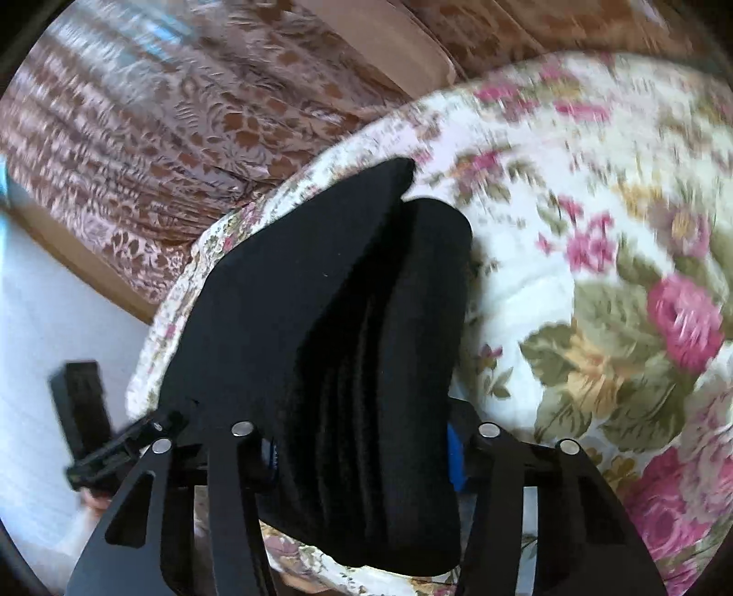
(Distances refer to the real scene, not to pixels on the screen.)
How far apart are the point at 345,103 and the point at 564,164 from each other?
0.40 m

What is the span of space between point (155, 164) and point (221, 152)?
0.19 metres

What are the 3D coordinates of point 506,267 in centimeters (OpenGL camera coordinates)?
(8.4, 2.4, -15.6)

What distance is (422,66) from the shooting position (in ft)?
1.06

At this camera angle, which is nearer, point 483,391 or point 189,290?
point 483,391

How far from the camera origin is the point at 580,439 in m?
0.08

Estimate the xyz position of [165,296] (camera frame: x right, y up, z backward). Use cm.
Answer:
(-73.2, 3.9, -84.0)

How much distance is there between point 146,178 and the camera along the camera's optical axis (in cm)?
50.2

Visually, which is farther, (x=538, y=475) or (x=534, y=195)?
(x=534, y=195)

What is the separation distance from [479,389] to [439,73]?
46.2cm

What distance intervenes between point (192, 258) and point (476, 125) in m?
0.89

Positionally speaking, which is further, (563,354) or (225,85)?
(225,85)

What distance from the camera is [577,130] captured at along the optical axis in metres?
0.17

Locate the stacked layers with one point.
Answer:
(358, 367)

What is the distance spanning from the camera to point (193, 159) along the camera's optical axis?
1.622ft

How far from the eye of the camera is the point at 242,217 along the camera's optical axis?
2.091 feet

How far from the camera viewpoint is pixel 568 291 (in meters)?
0.12

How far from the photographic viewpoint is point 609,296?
0.11 metres
